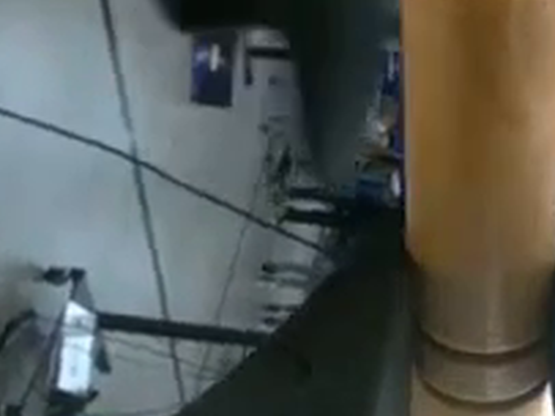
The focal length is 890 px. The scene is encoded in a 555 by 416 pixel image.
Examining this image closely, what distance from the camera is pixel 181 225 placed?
4777 millimetres

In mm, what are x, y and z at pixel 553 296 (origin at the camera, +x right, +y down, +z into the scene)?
(30, 10, 94)

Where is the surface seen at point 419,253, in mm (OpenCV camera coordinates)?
(15, 5, 94)

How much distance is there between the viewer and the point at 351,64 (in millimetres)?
135

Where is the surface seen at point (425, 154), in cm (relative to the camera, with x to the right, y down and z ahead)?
(1.5, -0.5, 8.8)

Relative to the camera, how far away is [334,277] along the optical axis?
88 millimetres

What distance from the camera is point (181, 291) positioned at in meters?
4.939

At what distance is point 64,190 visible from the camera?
324.1 cm

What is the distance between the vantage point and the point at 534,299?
0.093 meters

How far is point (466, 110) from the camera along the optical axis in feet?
0.271

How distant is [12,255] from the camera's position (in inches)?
115.71

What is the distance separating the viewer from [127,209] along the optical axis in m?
3.948
